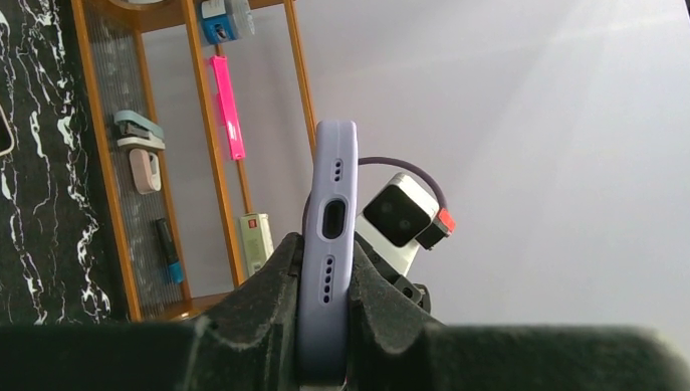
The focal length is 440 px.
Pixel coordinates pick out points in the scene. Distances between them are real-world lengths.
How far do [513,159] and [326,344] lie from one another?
2.460 ft

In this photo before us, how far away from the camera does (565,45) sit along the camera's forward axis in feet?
2.518

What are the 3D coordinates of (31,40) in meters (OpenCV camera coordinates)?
(-0.363, -0.179, 0.484)

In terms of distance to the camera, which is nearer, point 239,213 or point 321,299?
point 321,299

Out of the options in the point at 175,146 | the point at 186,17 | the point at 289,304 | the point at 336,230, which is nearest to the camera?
the point at 289,304

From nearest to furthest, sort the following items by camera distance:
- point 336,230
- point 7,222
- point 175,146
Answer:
point 336,230, point 7,222, point 175,146

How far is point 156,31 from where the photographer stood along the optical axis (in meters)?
0.762

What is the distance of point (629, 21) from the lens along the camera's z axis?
76.4 centimetres

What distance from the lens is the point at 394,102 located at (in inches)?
30.78

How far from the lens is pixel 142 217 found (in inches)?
25.32

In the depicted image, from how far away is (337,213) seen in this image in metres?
0.114

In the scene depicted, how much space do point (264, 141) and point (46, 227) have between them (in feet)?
1.278

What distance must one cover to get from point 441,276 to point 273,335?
0.751 m

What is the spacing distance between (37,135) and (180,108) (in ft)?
1.039

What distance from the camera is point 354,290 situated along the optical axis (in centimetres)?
9.6

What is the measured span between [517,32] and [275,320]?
2.698 ft

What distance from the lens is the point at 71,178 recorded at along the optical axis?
51.5 cm

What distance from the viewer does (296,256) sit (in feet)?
0.383

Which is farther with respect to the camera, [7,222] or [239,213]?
[239,213]

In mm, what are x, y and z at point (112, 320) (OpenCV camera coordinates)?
(-300, 161, 547)

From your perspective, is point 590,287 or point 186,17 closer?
point 186,17

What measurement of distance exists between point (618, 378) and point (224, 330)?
0.056 meters

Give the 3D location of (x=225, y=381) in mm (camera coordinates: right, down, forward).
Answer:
(-13, 20, 45)
